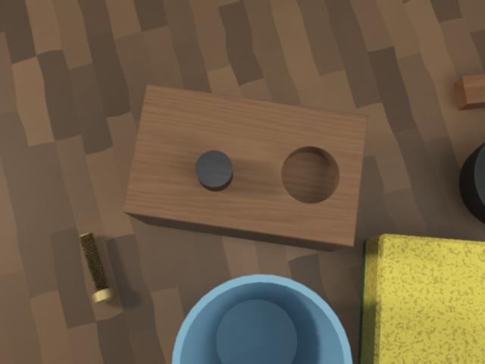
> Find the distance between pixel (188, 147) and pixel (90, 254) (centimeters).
9.0 cm
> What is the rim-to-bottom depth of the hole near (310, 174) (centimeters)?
1.2 cm
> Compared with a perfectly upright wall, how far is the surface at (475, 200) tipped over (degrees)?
3 deg
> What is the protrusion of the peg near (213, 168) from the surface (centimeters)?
1.3 cm
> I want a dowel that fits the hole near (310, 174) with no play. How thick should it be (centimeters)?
2.6 cm
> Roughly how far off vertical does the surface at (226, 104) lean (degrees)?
90 deg
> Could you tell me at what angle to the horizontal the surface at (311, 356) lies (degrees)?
82 deg
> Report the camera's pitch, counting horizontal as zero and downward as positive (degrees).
80 deg
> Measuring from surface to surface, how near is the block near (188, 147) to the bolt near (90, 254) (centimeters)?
2.8 cm
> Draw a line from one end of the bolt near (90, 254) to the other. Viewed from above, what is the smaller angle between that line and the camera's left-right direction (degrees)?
70 deg
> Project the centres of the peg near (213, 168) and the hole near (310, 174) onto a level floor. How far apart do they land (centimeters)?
4.2 cm
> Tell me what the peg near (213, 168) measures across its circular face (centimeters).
1.6 cm
